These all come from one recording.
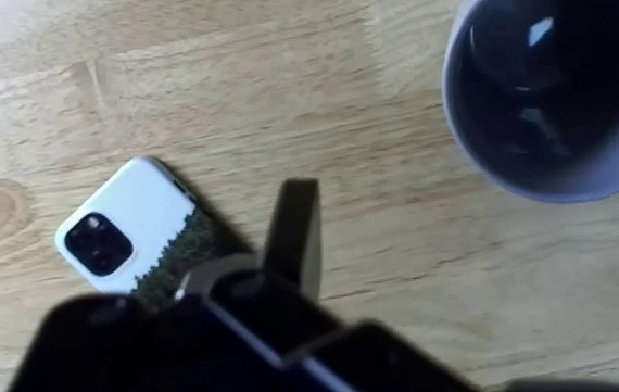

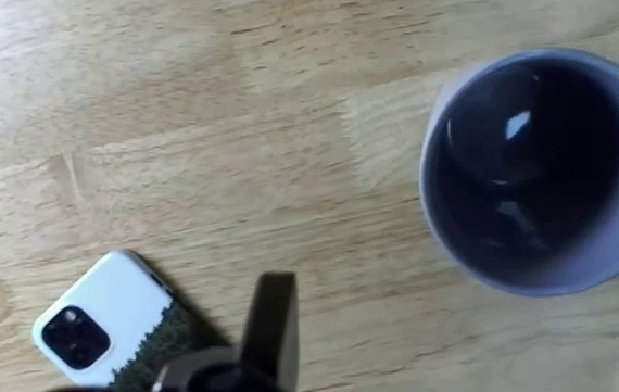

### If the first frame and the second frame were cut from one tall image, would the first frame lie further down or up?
down

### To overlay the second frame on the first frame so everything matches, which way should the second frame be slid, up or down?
up

